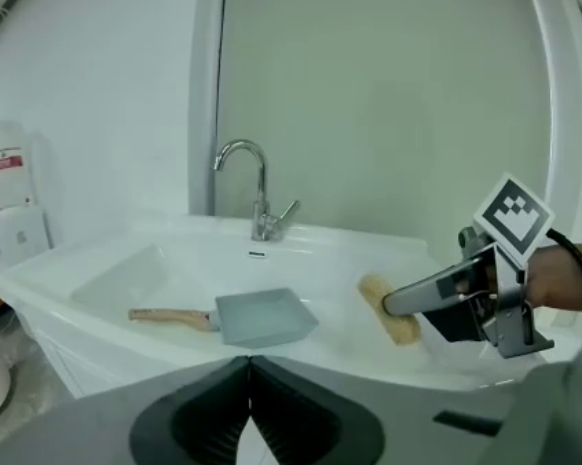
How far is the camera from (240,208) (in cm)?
76.8

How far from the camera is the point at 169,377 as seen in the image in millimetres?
64

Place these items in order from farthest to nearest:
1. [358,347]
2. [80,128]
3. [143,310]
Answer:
[80,128] > [358,347] > [143,310]

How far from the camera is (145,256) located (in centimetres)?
44.9

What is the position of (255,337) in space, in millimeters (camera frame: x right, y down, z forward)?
(-66, 211, 378)

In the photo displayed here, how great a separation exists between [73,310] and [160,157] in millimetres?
558

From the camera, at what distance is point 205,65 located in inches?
23.29

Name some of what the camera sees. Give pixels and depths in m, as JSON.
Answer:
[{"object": "chrome faucet", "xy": [260, 222], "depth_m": 0.556}, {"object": "pan", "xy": [263, 315], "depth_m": 0.463}]

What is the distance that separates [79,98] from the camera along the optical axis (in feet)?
1.708

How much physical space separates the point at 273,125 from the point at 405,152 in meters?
0.473

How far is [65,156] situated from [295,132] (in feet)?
3.341

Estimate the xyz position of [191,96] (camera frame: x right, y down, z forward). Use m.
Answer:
(-0.286, -0.437, 0.551)

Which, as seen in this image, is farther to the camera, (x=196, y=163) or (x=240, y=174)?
(x=240, y=174)

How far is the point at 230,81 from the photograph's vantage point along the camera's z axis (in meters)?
0.672

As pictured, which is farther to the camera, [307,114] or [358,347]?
[307,114]

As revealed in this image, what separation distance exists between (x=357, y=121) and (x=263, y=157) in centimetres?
40.7

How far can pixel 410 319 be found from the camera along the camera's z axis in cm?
20.8

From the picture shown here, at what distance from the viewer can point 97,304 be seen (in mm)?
284
